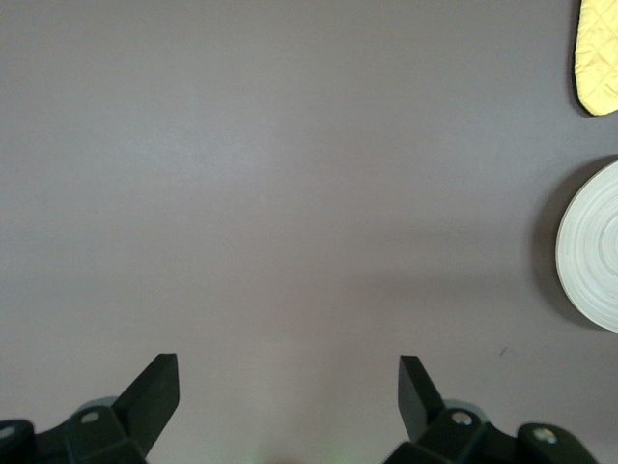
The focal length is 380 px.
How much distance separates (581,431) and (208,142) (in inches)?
32.91

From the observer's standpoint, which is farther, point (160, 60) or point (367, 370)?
point (367, 370)

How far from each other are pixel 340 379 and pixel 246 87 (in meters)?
0.53

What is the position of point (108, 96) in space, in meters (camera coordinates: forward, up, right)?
(0.615, 0.232, -0.337)

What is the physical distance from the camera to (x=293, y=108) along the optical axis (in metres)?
0.61

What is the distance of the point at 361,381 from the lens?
0.67 metres

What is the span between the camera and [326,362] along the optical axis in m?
0.67

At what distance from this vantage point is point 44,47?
0.61m

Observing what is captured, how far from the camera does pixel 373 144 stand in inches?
24.15

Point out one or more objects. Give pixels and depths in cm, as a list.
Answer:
- pale round plate [591,249]: 61.0 cm
- yellow oven mitt [599,53]: 57.0 cm

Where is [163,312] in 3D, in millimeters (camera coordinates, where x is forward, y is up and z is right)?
(665, -136, -265)

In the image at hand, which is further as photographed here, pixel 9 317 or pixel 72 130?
pixel 9 317

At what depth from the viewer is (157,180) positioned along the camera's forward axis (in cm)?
63.2

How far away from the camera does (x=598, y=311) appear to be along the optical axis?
0.62m

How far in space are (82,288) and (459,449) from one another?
2.383 feet

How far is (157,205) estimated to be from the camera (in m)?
0.64

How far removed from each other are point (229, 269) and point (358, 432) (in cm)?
38.3

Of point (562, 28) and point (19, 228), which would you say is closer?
point (562, 28)
